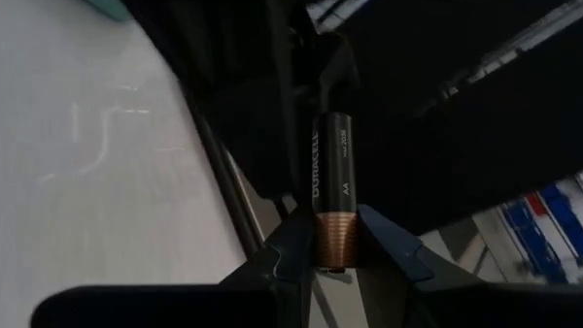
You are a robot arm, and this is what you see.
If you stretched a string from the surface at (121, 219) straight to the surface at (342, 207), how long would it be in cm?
26.2
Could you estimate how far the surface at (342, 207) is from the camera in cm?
9.3
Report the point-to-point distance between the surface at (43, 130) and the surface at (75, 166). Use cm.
4.0
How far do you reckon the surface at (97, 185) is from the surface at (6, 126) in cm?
8.1
